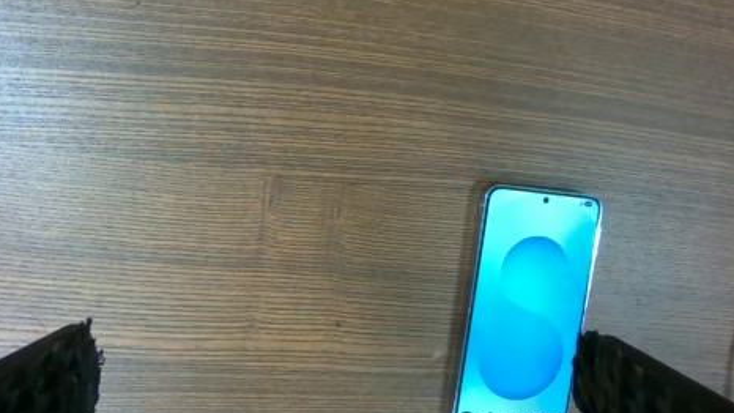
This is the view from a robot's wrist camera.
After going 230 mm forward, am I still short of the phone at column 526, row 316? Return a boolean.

false

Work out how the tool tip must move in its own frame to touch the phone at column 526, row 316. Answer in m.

right by 0.102 m, down by 0.125 m and forward by 0.153 m

